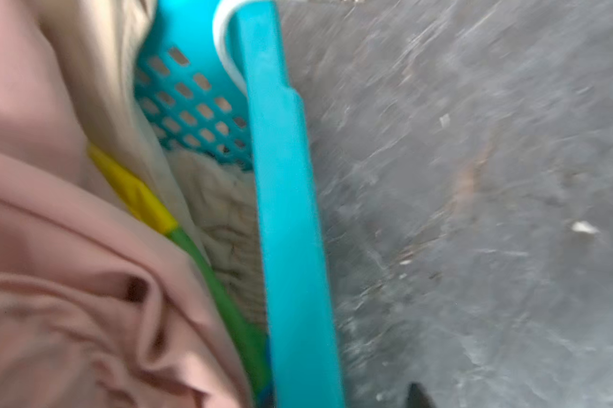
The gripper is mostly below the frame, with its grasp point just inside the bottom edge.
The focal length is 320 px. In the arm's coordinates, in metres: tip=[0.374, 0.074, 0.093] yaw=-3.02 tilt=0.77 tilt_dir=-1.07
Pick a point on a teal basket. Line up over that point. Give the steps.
Teal basket: at (201, 114)
Spot straight below the gripper: (345, 395)
Offset right in the picture ≈ -0.095 m
Offset up in the picture ≈ 0.119 m
Picture right, in the arm's axes = (cos(yaw), sin(yaw)) = (cos(-3.02), sin(-3.02)) = (-0.993, -0.121)
Picture up, in the arm's axes = (-sin(yaw), cos(yaw)) = (0.121, -0.993)
Move = offset right × picture right + offset up × picture up = -0.095 × (-0.993, -0.121) + 0.119 × (0.121, -0.993) = (0.109, -0.107) m
Goal = tip + move = (0.374, 0.074) + (0.109, -0.107) = (0.483, -0.033) m
Distance to move = √(0.109² + (-0.107)²) = 0.153 m
Lined up already (within 0.02 m)? 0.153 ≥ 0.02, so no
